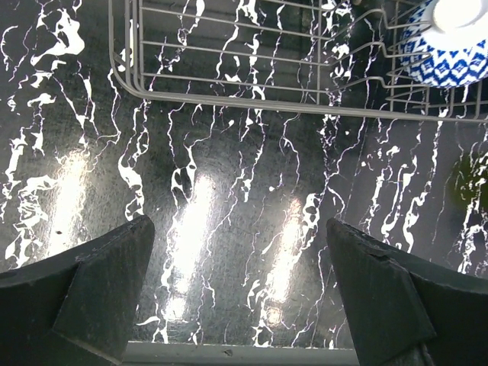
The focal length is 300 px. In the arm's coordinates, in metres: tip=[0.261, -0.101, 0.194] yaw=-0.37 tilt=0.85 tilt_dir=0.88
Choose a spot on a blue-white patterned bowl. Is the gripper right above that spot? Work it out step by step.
Blue-white patterned bowl: pixel (456, 38)
Spot straight below the gripper: (186, 191)
Error right in the image ≈ 0.254 m
Error up in the image ≈ 0.160 m
Image right, in the arm's axes = (cos(yaw), sin(yaw)) = (cos(-0.37), sin(-0.37)) = (0.932, -0.362)
Image up, in the arm's axes = (-sin(yaw), cos(yaw)) = (0.362, 0.932)
Move = error right × image right + error up × image up = 0.254 × (0.932, -0.362) + 0.160 × (0.362, 0.932) = (0.295, 0.057) m
New position = tip + move = (0.261, -0.101) + (0.295, 0.057) = (0.556, -0.044) m
Length of the move = √(0.295² + 0.057²) = 0.300 m
Lined up (within 0.02 m)? 0.300 ≥ 0.02, so no
